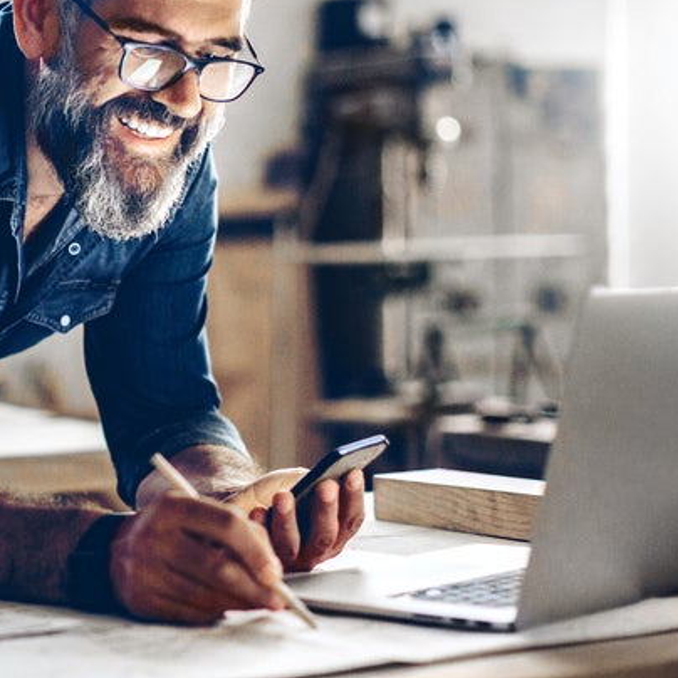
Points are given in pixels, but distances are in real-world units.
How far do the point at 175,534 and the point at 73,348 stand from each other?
442cm

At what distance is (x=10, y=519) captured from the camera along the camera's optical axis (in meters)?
1.26

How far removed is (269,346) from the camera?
5697 millimetres

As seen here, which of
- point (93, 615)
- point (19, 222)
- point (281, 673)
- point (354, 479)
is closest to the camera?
point (281, 673)

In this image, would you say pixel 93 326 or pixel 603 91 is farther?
pixel 603 91

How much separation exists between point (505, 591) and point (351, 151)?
4900mm

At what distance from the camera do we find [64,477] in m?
2.89

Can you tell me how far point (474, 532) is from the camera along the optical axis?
155cm

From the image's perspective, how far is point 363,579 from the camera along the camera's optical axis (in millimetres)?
1262

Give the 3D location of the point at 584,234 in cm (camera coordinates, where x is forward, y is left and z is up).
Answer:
(684, -106, 45)

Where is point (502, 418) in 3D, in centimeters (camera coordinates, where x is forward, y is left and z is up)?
(206, -21, -10)

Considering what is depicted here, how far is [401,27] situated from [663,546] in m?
5.27

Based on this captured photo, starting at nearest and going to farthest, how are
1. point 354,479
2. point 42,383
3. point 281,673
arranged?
1. point 281,673
2. point 354,479
3. point 42,383

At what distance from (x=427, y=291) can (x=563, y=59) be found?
147 centimetres

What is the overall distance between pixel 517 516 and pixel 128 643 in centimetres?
56

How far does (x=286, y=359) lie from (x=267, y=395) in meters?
0.22

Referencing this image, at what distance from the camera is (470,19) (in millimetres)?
6515

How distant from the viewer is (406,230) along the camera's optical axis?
5823 mm

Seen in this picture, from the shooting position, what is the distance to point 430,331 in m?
5.82

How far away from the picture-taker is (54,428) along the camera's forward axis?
335 centimetres

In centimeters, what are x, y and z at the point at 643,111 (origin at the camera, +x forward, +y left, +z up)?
(710, -137, 102)

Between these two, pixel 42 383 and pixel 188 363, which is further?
pixel 42 383
